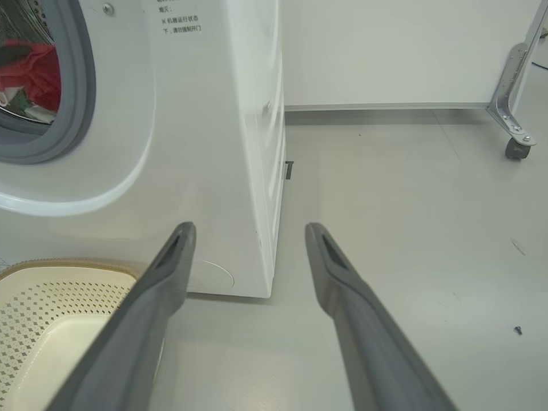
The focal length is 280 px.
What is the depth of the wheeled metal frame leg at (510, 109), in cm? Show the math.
Actual size ~ 23.1 cm
Edge pixels: (507, 60), (513, 158)
Apparent size = sqrt((513 - 507)**2 + (158 - 60)**2) = 98 px
Distance from the camera = focal length * actual size / apparent size = 280 * 23.1 / 98 = 66.0 cm
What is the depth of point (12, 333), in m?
0.428
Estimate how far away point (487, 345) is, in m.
0.387
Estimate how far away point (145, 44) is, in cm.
21.4
